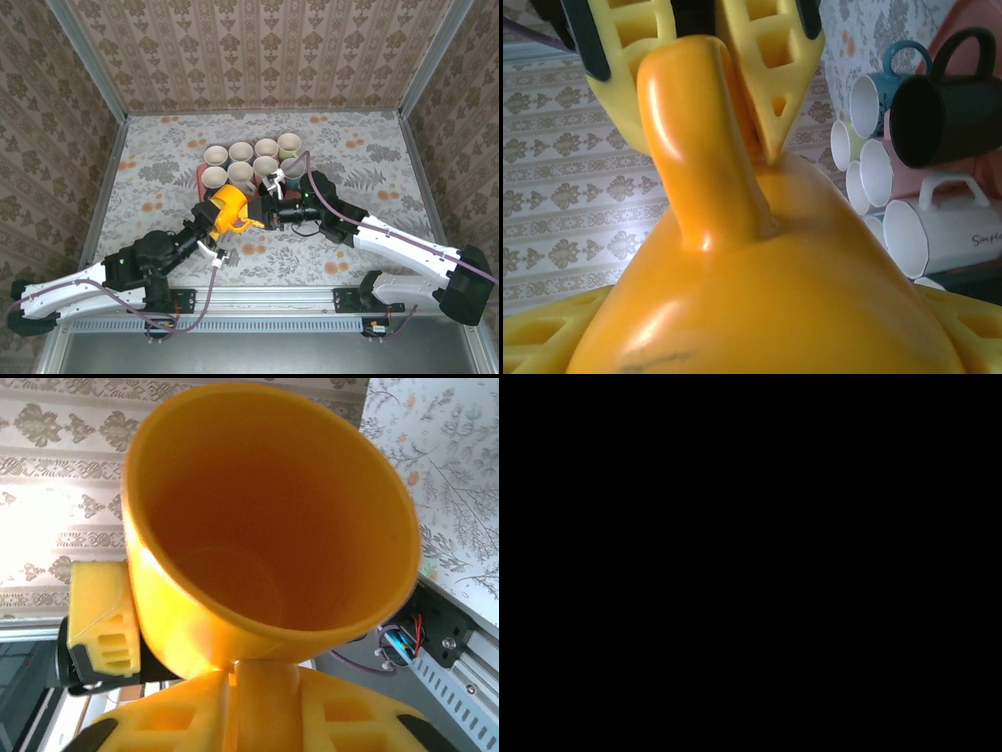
* **camera range to point (624, 126):** 3.3 in.
* **camera proximity the handle at (699, 140) vs point (984, 195):** The handle at (699, 140).
* **point (937, 101) z distance from camera:** 12.1 in.
* **distance from camera to point (762, 113):** 3.3 in.
* **foreground pick, point (943, 224) vs point (551, 219):** Point (943, 224).
* **point (816, 112) depth from viewpoint:** 32.6 in.
